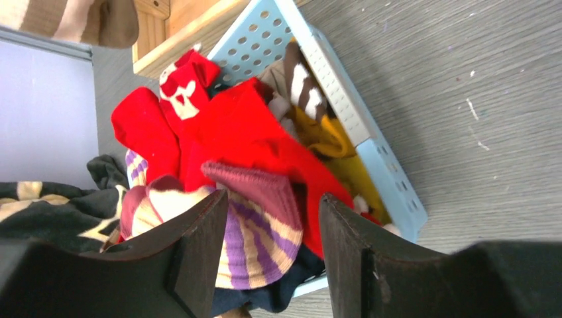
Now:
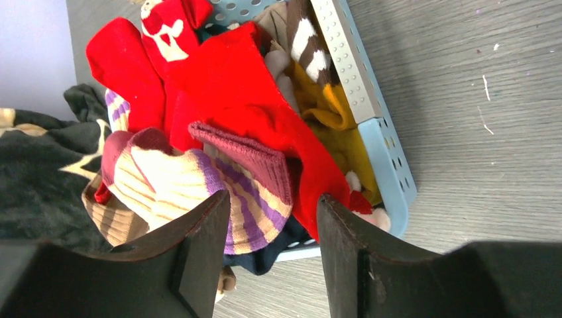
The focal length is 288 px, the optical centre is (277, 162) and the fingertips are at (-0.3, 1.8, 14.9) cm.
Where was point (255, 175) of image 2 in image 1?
[265, 207]
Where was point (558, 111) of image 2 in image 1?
[543, 121]
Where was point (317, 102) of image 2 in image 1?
[319, 140]
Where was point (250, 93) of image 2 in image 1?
[256, 132]
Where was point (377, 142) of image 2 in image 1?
[376, 161]
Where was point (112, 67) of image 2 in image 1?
[134, 129]
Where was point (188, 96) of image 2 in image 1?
[201, 144]
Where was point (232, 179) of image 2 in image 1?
[245, 216]
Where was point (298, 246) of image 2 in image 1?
[314, 279]
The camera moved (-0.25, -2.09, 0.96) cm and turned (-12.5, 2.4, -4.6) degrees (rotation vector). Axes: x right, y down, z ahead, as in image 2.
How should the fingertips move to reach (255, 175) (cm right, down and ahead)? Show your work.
Match in image 1: (265, 207)
Lens distortion: small
With the camera's turn undone = (265, 207) rotated by (12.5, -2.4, 4.6) degrees = (252, 142)
Parallax in y = 142 − 175 = -33 px
Pixels from centre = 142 − 162 = -20 px
Depth = (focal length × move down − pixels from centre × move ahead) ÷ parallax = (288 × (-2.09) − (-20) × 0.96) ÷ (-33) = (-601.92 − (-19.2)) ÷ (-33) = -582.72 ÷ (-33) = 17.7 cm
Right of the camera = (x − centre x) × depth ÷ focal length = (255 − 277) × 17.7 ÷ 288 = -1.4 cm
Down from the camera = (y − centre y) × depth ÷ focal length = (175 − 162) × 17.7 ÷ 288 = 0.8 cm
Offset = (right, down, depth) − fingertips = (-1.4, 0.8, 17.7) − (-0.3, 1.8, 14.9) = (-1.1, -1.0, 2.8) cm
Would closing now pinch that exact spot? no
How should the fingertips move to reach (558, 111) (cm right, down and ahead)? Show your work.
Match in image 1: (543, 121)
Lens distortion: small
With the camera's turn undone = (543, 121) rotated by (12.5, -2.4, 4.6) degrees = (538, 79)
Parallax in y = 79 − 111 = -32 px
Pixels from centre = 79 − 162 = -83 px
Depth = (focal length × move down − pixels from centre × move ahead) ÷ parallax = (288 × (-2.09) − (-83) × 0.96) ÷ (-32) = (-601.92 − (-79.68)) ÷ (-32) = -522.24 ÷ (-32) = 16.3 cm
Right of the camera ≈ 16.1 cm
Down from the camera ≈ -2.9 cm
Offset = (right, down, depth) − fingertips = (16.1, -2.9, 16.3) − (-0.3, 1.8, 14.9) = (16.4, -4.7, 1.4) cm
Would closing now pinch that exact spot? no
